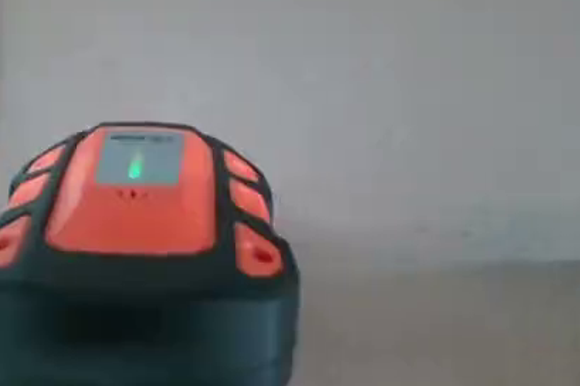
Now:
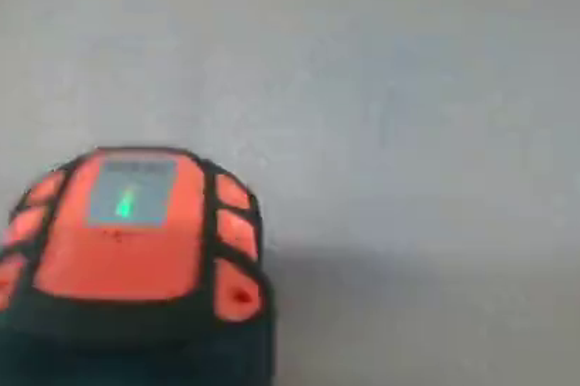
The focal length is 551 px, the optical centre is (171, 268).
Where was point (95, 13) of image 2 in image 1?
[53, 137]
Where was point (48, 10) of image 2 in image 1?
[27, 135]
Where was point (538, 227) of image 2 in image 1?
[306, 255]
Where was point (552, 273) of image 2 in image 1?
[315, 281]
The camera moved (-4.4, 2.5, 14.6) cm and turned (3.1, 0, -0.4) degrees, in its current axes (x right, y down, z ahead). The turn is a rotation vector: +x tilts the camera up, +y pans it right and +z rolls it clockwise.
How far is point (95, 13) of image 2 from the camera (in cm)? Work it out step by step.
Same point in image 1: (53, 137)
Lens distortion: small
With the camera's turn undone = (53, 137) rotated by (-3.1, 0, 0.4) degrees = (55, 167)
Shift in y = 167 - 13 = 154 px
Pixels from centre = 167 - 268 = -101 px
Depth = (focal length · move down - pixels from centre · move ahead) / shift = (551 · 2.5 - (-101) · 14.6) / 154 = (1377.5 - (-1474.6)) / 154 = 2852.1 / 154 = 18.5 cm
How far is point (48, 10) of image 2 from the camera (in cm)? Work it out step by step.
Same point in image 1: (27, 135)
Lens distortion: small
With the camera's turn undone = (27, 135) rotated by (-3.1, 0, 0.4) degrees = (29, 165)
Shift in y = 165 - 10 = 155 px
Pixels from centre = 165 - 268 = -103 px
Depth = (focal length · move down - pixels from centre · move ahead) / shift = (551 · 2.5 - (-103) · 14.6) / 155 = (1377.5 - (-1503.8)) / 155 = 2881.3 / 155 = 18.6 cm
